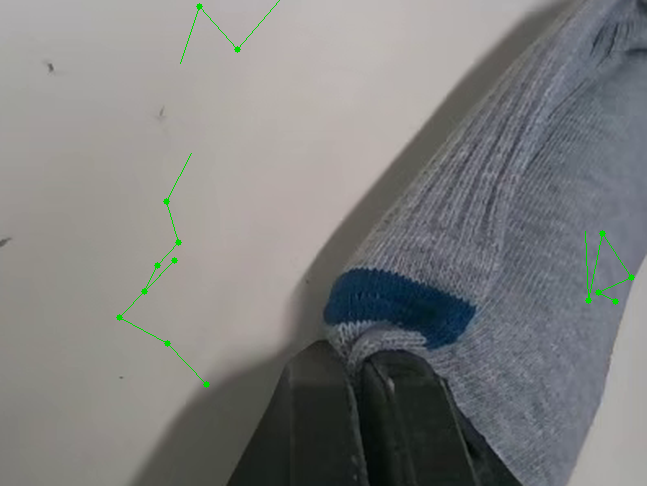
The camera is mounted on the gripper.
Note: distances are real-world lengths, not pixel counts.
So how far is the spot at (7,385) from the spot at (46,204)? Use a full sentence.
The distance from the spot at (7,385) to the spot at (46,204) is 29 mm.
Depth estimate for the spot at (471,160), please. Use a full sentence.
The camera depth at the spot at (471,160) is 118 mm.
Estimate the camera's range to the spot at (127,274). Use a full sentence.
The z-distance from the camera to the spot at (127,274) is 100 mm.
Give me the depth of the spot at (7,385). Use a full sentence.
The z-distance from the camera to the spot at (7,385) is 85 mm.
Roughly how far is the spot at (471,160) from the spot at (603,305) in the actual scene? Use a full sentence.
Between the spot at (471,160) and the spot at (603,305), the distance is 40 mm.
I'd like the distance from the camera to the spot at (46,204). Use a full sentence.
The range from the camera to the spot at (46,204) is 98 mm.
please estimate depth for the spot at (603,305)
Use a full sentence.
Seen from the camera, the spot at (603,305) lies at a depth of 127 mm.
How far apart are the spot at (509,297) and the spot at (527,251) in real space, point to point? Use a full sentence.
Going straight from the spot at (509,297) to the spot at (527,251) covers 11 mm.
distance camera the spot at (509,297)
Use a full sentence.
Relative to the camera, the spot at (509,297) sits at a depth of 111 mm.
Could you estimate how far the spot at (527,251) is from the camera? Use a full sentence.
The distance between the lens and the spot at (527,251) is 117 mm.
